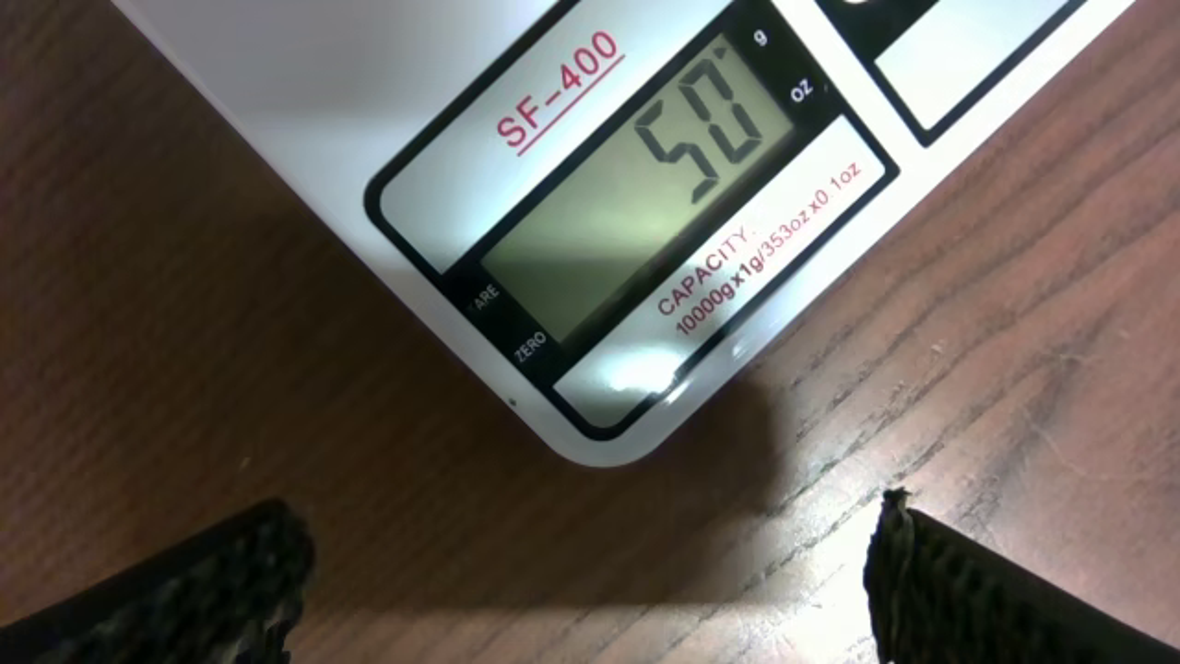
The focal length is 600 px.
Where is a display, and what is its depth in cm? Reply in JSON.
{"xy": [583, 248], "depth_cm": 9.5}
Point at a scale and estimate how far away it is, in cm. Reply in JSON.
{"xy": [609, 172], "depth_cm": 9.4}
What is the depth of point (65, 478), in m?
0.113
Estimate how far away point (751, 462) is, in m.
0.118
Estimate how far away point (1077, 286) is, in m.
0.118
